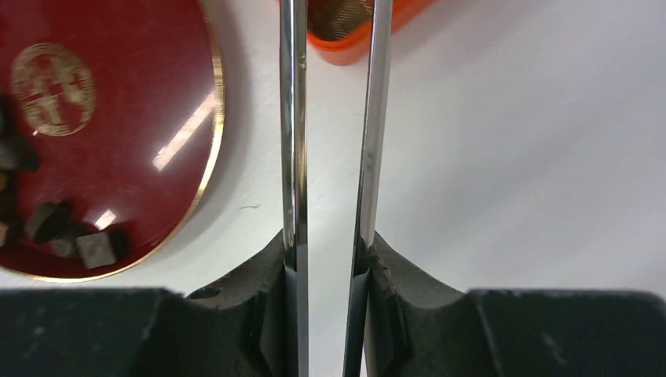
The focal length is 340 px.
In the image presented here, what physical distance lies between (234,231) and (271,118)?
9.5 cm

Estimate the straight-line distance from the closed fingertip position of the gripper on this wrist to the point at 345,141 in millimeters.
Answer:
112

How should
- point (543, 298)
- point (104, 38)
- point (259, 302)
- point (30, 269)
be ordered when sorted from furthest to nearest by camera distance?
point (30, 269), point (104, 38), point (259, 302), point (543, 298)

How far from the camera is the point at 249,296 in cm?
6.9

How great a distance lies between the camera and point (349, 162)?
9.88 inches

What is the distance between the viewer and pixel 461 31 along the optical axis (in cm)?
22.4

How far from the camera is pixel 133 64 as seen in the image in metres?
0.253

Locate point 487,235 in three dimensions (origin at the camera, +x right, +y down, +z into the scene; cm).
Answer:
(11.5, 3.3, 24.9)

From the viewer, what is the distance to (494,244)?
24.9 centimetres

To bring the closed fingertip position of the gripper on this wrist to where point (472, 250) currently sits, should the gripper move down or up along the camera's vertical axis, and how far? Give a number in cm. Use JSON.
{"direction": "down", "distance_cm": 2.9}

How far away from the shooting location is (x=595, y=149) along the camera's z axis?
0.749ft

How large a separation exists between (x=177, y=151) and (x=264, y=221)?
8.6 centimetres

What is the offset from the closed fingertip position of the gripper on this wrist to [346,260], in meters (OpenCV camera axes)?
(0.014, 0.039, 0.117)

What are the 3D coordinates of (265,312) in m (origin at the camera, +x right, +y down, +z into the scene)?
(-0.013, 0.024, 0.065)

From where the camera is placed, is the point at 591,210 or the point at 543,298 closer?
the point at 543,298

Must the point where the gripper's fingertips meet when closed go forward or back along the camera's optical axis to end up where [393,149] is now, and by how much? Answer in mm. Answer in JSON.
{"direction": "forward", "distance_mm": 96}

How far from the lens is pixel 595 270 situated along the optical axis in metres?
0.244

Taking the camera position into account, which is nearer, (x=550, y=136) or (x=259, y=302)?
(x=259, y=302)

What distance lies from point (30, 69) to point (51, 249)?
5.91 inches

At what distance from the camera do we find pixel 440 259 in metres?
0.257

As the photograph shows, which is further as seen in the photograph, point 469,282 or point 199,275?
point 199,275

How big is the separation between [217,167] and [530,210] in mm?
235

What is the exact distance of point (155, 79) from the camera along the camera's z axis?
253mm

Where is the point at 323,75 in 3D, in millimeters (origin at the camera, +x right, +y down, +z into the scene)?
(-6, -81, 241)

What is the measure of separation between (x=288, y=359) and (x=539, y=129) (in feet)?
0.728

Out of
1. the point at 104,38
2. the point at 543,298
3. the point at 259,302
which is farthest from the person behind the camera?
the point at 104,38
